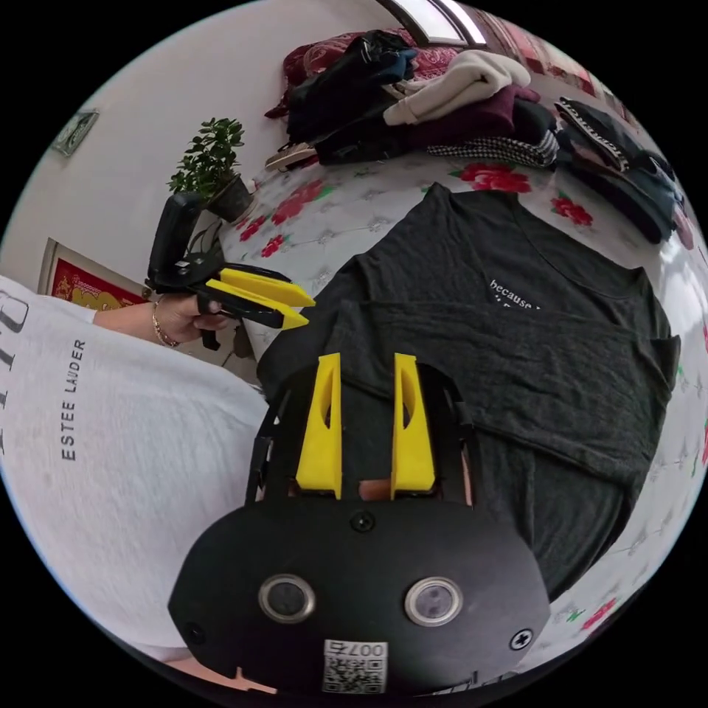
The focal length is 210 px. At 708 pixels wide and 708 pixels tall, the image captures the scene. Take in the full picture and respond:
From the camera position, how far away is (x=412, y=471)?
0.060 meters

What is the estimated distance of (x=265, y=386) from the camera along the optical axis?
0.993 ft

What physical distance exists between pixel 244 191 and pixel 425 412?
1016mm

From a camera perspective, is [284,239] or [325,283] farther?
[284,239]

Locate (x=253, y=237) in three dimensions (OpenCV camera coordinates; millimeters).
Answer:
(-320, -387, 534)

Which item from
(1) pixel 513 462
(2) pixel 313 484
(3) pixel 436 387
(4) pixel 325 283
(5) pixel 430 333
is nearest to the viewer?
(2) pixel 313 484

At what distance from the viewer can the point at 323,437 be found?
7.2cm

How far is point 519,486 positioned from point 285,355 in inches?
13.04

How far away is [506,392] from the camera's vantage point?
0.547ft

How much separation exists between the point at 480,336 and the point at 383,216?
277mm

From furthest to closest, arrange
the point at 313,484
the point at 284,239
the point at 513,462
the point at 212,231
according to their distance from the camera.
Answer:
the point at 212,231 > the point at 284,239 > the point at 513,462 > the point at 313,484

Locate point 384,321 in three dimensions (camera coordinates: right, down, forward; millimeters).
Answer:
(35, -48, 245)

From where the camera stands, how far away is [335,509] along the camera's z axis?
0.047 meters

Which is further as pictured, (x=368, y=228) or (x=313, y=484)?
(x=368, y=228)

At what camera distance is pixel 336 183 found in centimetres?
43.3

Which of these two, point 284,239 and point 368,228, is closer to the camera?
point 368,228

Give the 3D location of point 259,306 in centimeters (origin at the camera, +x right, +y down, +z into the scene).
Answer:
(-8.1, -4.5, 15.9)

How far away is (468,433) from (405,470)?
3.2 cm

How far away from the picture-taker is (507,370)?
17.1 cm

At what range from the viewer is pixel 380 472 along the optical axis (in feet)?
0.645

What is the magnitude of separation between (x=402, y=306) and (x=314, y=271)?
7.38 inches

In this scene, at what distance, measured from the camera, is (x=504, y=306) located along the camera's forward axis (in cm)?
18.8

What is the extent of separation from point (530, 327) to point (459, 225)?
175 mm
